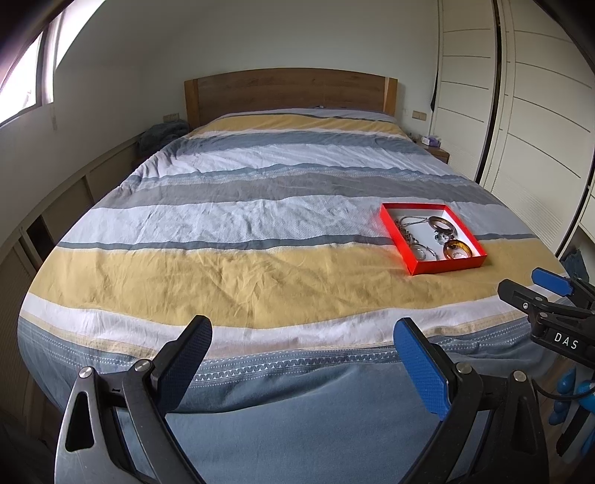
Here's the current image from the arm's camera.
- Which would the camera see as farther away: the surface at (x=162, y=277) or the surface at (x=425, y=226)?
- The surface at (x=425, y=226).
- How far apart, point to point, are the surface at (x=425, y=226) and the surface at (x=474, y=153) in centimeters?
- Around 157 centimetres.
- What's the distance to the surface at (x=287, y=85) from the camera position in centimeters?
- Around 153 centimetres.
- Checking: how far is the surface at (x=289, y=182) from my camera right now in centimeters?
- Around 67 centimetres.
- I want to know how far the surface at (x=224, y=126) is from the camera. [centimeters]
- Around 134 centimetres.
